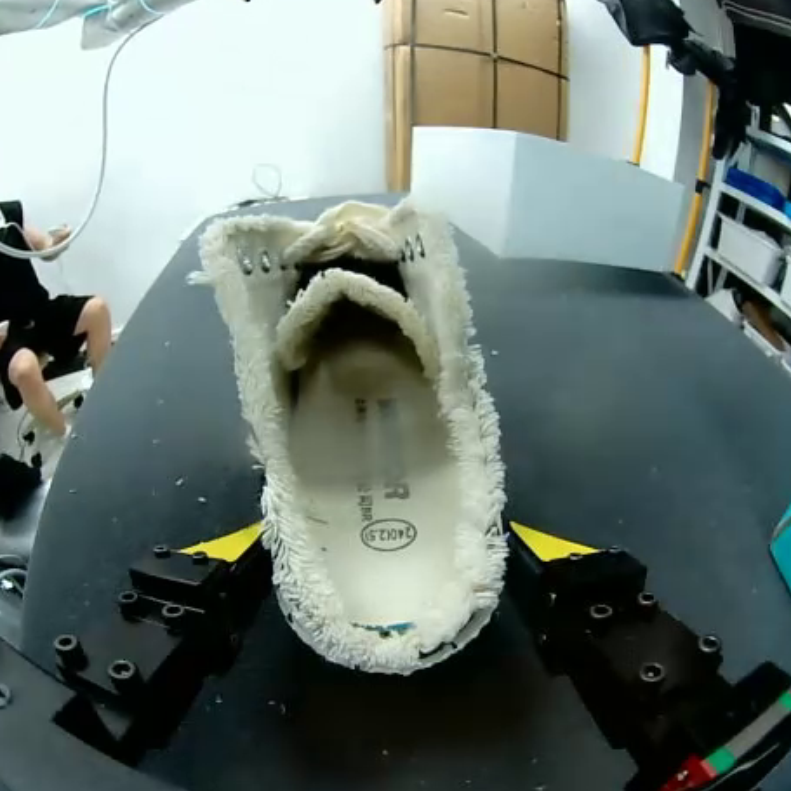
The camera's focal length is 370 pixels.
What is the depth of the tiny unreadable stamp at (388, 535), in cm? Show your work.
Real size: about 1.7 cm
Opposite edges: (360, 535), (416, 535)
Size in pixels = 416 - 360 = 56 px
Distance = focal length * real size / size in pixels = 370 * 1.7 / 56 = 11.2 cm
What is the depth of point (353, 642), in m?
0.073
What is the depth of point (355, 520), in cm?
11.2
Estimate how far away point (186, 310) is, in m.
0.274
